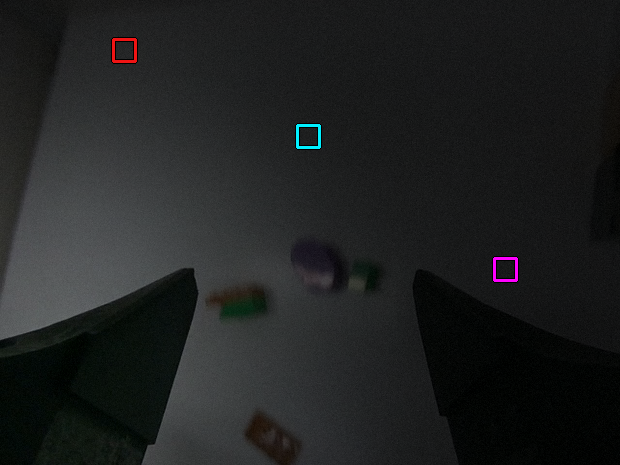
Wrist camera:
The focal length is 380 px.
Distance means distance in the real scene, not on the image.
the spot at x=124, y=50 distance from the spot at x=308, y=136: 374 millimeters
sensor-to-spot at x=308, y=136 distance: 466 millimeters
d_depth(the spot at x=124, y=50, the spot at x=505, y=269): 235 millimeters
